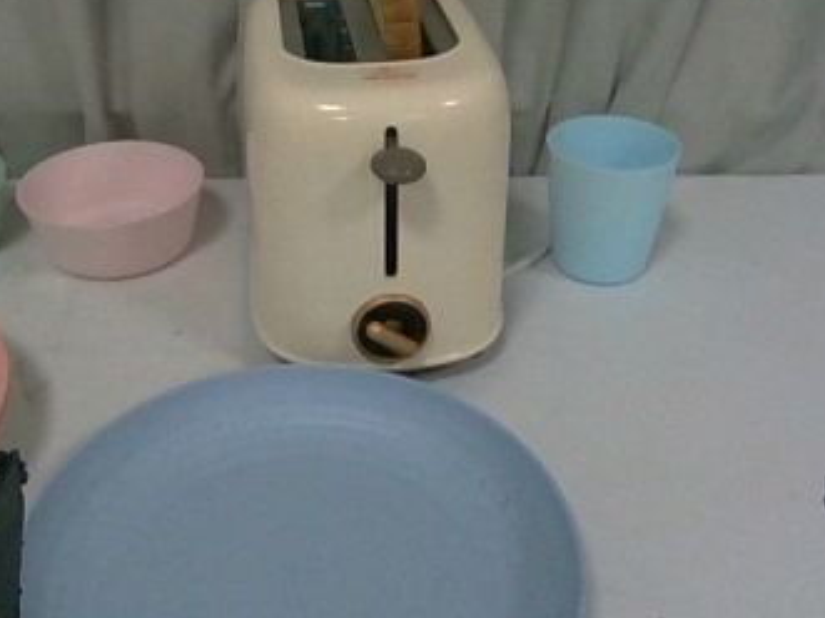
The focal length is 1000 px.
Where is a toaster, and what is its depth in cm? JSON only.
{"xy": [375, 153], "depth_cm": 45.0}
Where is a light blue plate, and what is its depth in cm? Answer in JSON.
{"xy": [302, 576], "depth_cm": 40.8}
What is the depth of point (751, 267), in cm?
61.8
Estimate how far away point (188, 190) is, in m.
0.653
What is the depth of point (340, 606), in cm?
39.5
